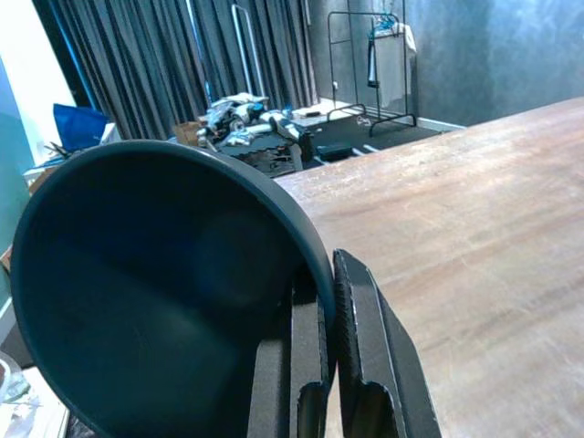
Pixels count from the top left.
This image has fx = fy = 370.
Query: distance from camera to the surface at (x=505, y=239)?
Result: 17in
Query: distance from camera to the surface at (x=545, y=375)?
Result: 10in
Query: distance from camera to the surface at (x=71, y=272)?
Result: 5in
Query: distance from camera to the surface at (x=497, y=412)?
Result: 10in
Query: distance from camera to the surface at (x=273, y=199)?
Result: 3in
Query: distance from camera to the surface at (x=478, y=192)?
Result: 21in
